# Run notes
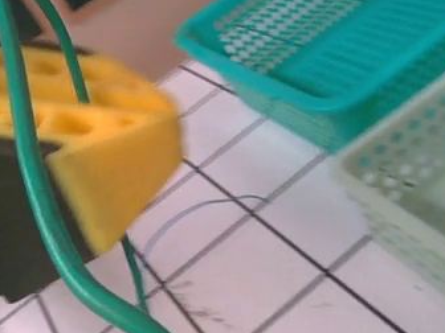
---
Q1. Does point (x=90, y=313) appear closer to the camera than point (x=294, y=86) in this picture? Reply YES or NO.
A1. YES

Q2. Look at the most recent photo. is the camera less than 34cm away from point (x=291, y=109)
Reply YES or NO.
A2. NO

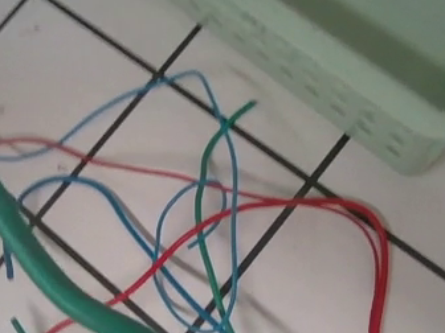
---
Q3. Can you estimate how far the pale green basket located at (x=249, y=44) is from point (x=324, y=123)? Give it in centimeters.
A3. 5.2

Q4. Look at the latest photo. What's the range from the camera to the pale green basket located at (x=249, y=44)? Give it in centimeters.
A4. 25.2

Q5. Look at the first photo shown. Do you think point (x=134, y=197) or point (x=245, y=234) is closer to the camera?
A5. point (x=134, y=197)

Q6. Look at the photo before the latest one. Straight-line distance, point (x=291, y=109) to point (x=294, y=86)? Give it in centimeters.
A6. 13.6

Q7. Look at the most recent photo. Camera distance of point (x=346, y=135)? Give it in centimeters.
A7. 25.7

